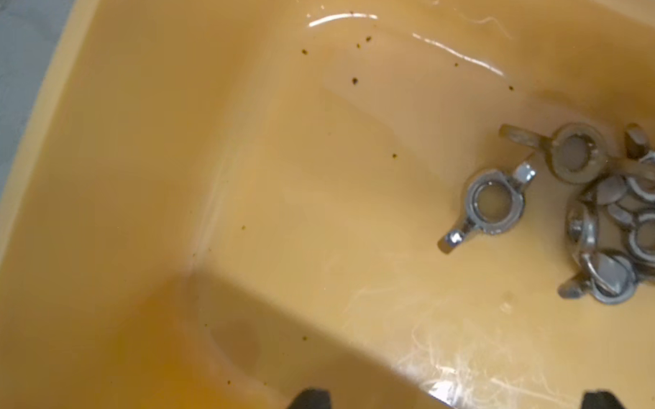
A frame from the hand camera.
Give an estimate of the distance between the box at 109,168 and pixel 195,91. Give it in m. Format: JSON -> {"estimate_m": 0.032}
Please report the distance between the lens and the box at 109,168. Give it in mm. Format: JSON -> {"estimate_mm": 153}
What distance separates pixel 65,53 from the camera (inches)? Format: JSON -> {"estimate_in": 5.1}
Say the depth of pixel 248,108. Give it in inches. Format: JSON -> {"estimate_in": 7.2}
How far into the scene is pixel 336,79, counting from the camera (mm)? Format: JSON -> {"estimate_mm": 172}
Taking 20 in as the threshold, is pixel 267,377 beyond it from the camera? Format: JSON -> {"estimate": false}
